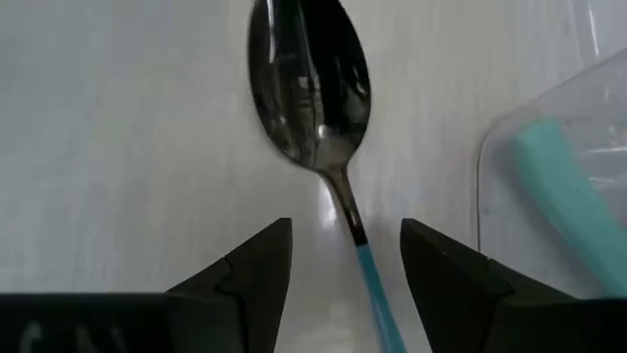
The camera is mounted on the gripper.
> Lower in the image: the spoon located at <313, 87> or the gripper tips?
The gripper tips are lower in the image.
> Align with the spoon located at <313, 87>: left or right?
It's left for the spoon located at <313, 87>.
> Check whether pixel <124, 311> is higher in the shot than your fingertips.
No.
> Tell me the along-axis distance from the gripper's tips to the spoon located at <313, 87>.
29 millimetres forward.
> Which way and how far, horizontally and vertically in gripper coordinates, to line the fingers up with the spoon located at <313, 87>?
Move the gripper 12 millimetres left and 46 millimetres up.
